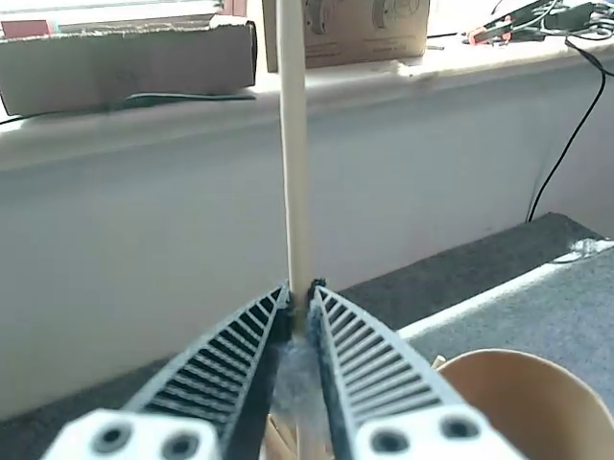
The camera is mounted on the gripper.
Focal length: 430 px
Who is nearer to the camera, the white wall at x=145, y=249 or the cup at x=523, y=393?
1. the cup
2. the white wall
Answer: 1
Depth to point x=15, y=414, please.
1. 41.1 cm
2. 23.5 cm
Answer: 1
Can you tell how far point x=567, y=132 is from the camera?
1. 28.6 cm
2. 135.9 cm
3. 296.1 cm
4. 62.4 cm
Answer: 4
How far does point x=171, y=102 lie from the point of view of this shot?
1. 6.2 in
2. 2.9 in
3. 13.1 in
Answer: 3
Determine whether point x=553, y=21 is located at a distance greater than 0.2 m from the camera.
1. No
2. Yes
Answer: 2
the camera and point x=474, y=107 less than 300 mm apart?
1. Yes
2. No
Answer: 2
